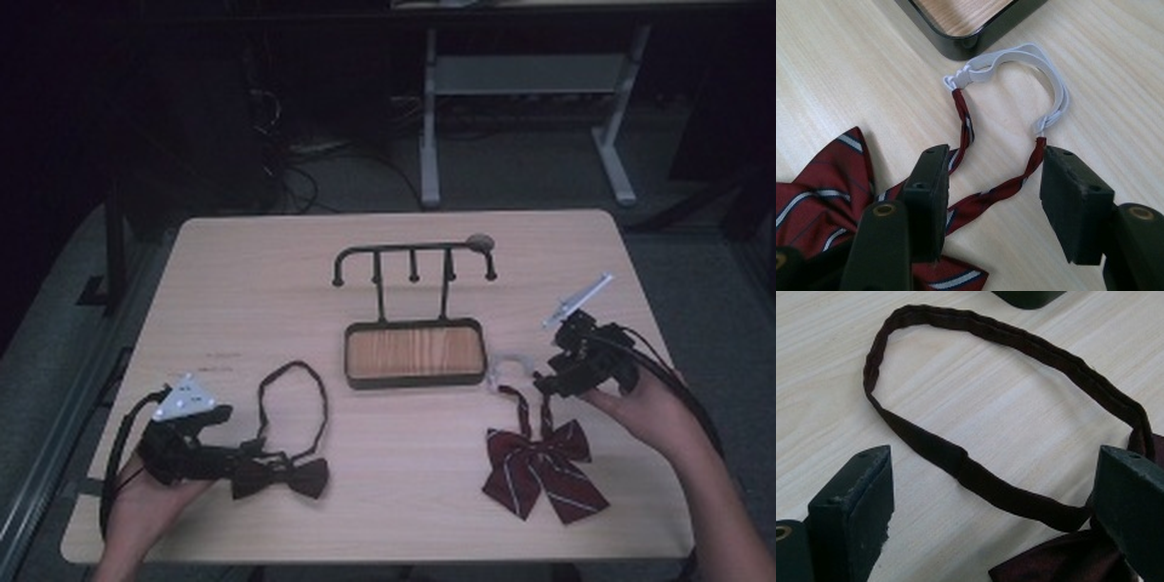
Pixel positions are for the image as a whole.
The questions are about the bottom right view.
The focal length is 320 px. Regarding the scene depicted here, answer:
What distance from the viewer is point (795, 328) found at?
0.197 meters

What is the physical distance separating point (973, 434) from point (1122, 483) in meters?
0.092

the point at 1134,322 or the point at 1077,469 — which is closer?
the point at 1077,469

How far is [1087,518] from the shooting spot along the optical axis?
140mm

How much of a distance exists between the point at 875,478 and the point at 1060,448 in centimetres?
11.0

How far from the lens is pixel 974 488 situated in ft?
0.490

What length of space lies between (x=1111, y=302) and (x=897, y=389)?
16.8 centimetres

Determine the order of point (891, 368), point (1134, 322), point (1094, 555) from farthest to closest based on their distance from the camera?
point (1134, 322)
point (891, 368)
point (1094, 555)

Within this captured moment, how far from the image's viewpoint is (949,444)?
15.4cm

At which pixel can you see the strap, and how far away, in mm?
(1007, 338), 198 mm

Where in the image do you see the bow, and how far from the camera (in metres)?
[1073,578], 0.124 metres

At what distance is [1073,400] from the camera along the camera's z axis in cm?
18.3

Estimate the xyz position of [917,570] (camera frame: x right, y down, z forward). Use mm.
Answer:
(-22, 57, 131)

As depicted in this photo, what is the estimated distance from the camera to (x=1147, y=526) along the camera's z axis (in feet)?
0.248

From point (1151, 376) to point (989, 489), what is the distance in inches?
5.14

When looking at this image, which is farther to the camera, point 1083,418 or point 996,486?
point 1083,418

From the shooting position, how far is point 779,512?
139 millimetres

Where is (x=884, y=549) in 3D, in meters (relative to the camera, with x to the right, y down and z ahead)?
(-0.037, 0.049, 0.134)

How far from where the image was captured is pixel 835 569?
0.069 m
